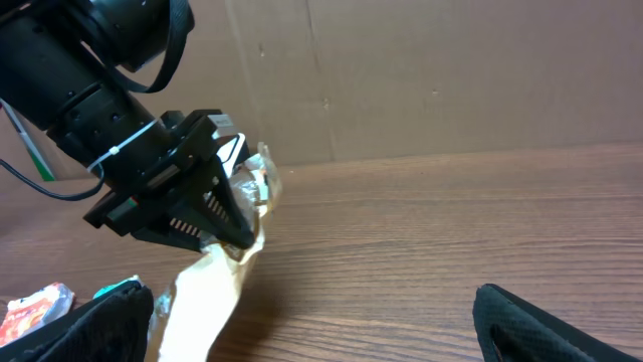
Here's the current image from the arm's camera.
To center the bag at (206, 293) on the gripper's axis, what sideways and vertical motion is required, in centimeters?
8.2 cm to the left / 10.2 cm down

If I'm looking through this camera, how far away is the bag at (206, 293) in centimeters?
about 23.6 cm

